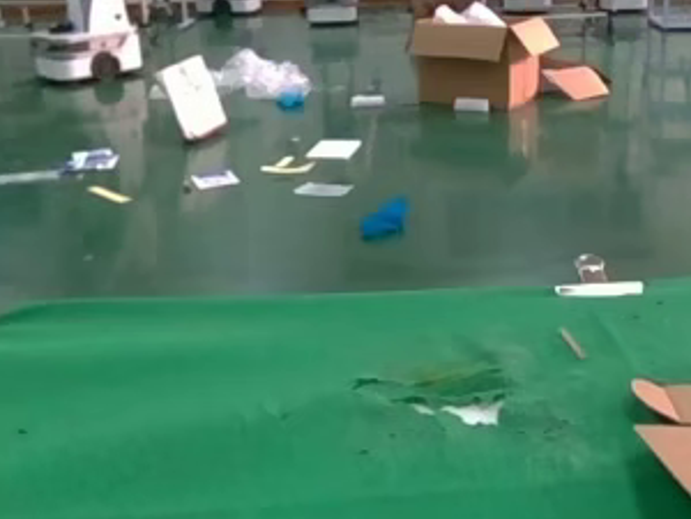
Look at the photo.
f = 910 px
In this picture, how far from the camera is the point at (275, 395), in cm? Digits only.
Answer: 62.8
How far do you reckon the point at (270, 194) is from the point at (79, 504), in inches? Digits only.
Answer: 98.4
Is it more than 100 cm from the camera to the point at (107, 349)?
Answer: No.
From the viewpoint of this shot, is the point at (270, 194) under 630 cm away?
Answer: Yes.
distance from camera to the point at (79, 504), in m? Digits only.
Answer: 0.534
